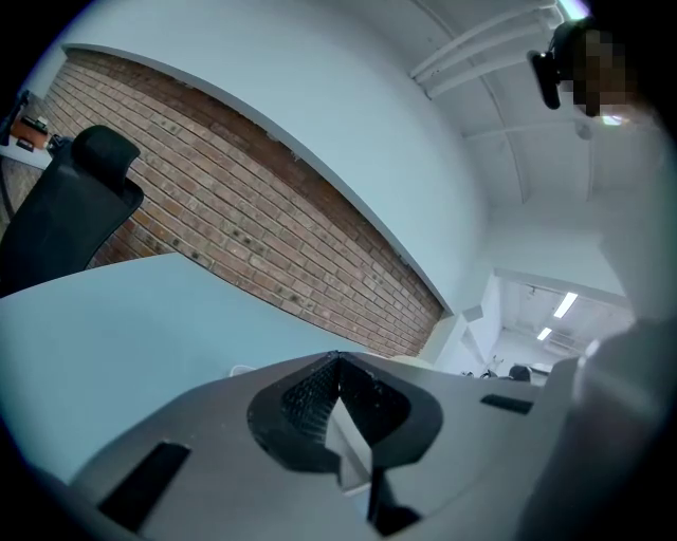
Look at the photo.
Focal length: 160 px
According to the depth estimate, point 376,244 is 102 cm from the camera.
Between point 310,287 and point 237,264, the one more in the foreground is point 237,264.
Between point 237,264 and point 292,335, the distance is 42 cm.
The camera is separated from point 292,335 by 61 cm.
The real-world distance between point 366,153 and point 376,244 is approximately 55 cm.
